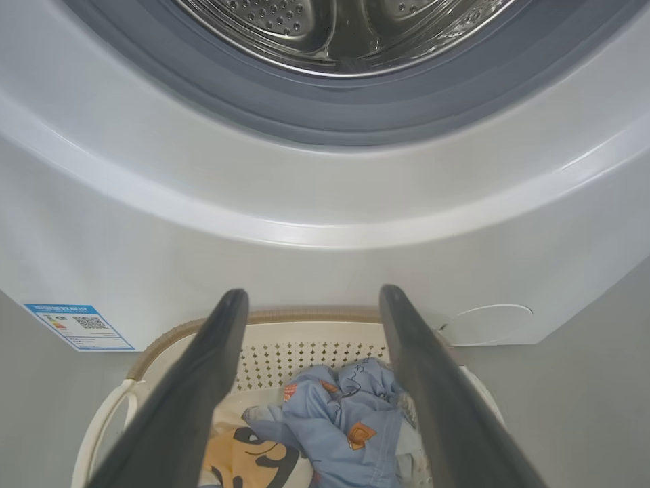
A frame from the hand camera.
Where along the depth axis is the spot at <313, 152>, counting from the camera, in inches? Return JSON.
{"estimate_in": 8.3}
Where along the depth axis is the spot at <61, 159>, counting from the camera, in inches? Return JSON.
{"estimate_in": 7.3}
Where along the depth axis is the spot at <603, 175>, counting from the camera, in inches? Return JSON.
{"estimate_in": 8.3}
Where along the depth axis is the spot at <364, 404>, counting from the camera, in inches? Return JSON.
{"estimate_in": 13.1}
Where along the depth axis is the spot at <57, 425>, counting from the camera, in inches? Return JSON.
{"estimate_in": 14.4}
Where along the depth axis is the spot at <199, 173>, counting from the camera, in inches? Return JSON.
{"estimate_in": 8.4}
